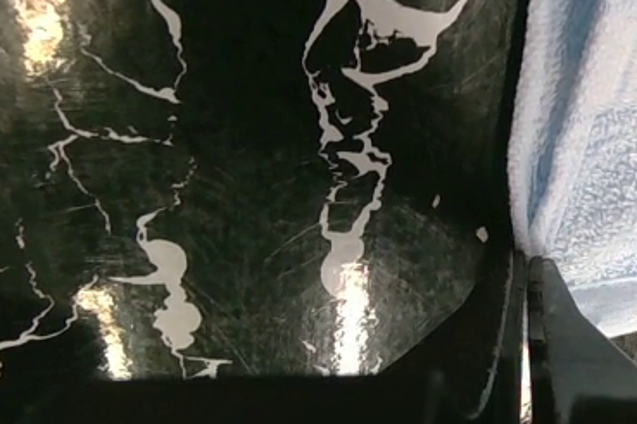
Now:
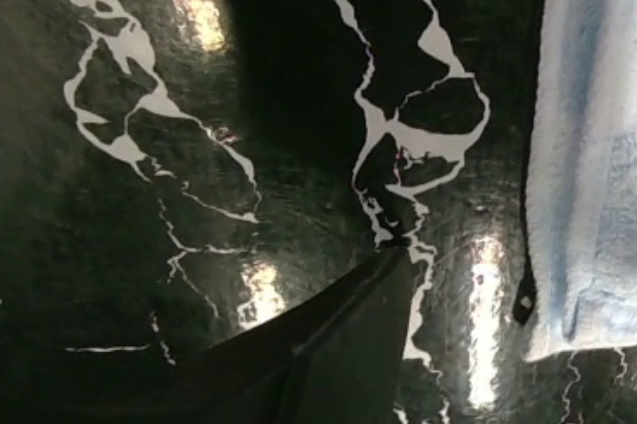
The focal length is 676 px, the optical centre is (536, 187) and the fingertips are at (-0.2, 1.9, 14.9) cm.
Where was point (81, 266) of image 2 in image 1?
out of view
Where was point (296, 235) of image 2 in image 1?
[224, 124]
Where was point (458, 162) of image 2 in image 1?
[429, 48]
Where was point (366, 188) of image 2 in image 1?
[319, 70]
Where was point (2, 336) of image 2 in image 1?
out of view
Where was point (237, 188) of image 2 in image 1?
[155, 52]
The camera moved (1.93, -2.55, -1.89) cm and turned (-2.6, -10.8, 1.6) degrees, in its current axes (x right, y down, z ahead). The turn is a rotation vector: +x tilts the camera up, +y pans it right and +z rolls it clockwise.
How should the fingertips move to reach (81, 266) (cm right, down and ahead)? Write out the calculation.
Match in image 1: out of view, so can't triangulate
Estimated depth ≈ 13.5 cm
Right of the camera = (x − centre x) × depth ÷ focal length = (81 − 536) × 13.5 ÷ 676 = -9.1 cm
Down from the camera = (y − centre y) × depth ÷ focal length = (266 − 187) × 13.5 ÷ 676 = 1.6 cm
Offset = (right, down, depth) − fingertips = (-9.1, 1.6, 13.5) − (-0.2, 1.9, 14.9) = (-8.9, -0.3, -1.4) cm
Between the fingers? no
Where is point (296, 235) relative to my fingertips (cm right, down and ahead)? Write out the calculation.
Match in image 1: (224, 124)
Lens distortion: small
Without the rotation = (224, 124) rotated by (2.6, 10.8, -1.6) degrees = (365, 104)
Shift in y = 104 − 235 = -131 px
Pixels from centre = 104 − 187 = -83 px
Depth = (focal length × move down − pixels from centre × move ahead) ÷ shift = (676 × (-2.55) − (-83) × (-1.89)) ÷ (-131) = (-1723.8 − 156.87) ÷ (-131) = -1880.67 ÷ (-131) = 14.4 cm
Right of the camera = (x − centre x) × depth ÷ focal length = (296 − 536) × 14.4 ÷ 676 = -5.1 cm
Down from the camera = (y − centre y) × depth ÷ focal length = (235 − 187) × 14.4 ÷ 676 = 1.0 cm
Offset = (right, down, depth) − fingertips = (-5.1, 1.0, 14.4) − (-0.2, 1.9, 14.9) = (-4.9, -0.9, -0.5) cm
Between the fingers? maybe
